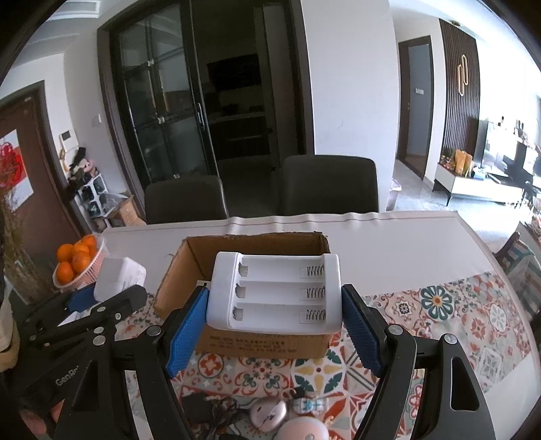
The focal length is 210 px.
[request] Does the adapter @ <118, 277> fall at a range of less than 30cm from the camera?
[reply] Yes
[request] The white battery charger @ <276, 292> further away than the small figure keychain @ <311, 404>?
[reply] No
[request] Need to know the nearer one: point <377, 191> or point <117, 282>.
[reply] Point <117, 282>
